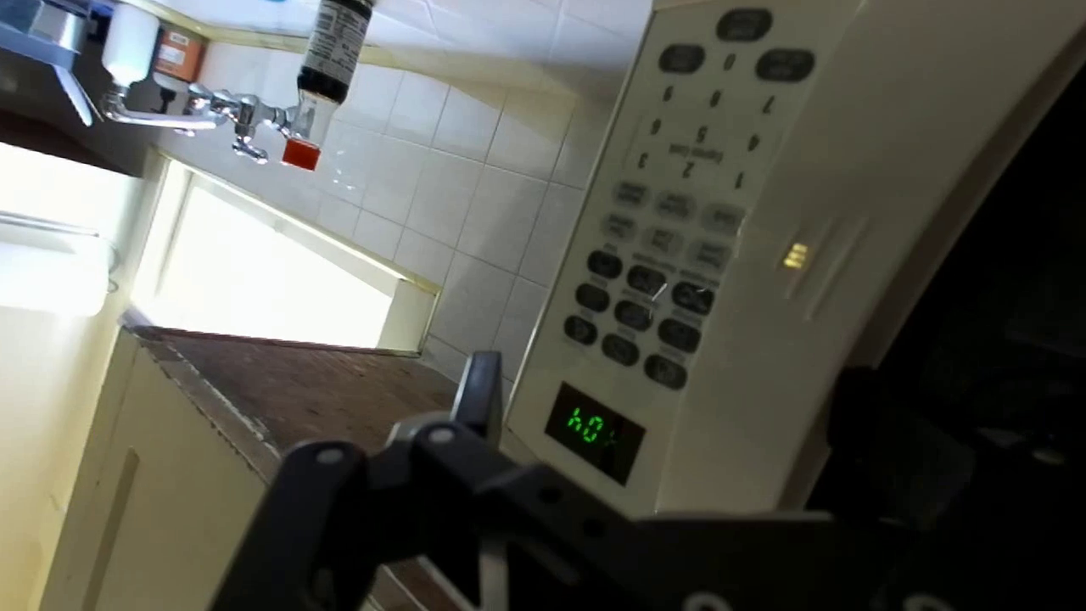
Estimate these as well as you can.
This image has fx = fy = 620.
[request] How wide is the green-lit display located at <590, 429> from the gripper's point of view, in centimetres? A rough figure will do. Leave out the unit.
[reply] 2
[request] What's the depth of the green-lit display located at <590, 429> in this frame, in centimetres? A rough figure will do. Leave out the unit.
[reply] 21
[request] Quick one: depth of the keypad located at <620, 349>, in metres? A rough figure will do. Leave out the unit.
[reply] 0.20
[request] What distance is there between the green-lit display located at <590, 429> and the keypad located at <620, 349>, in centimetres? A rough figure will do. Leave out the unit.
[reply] 3
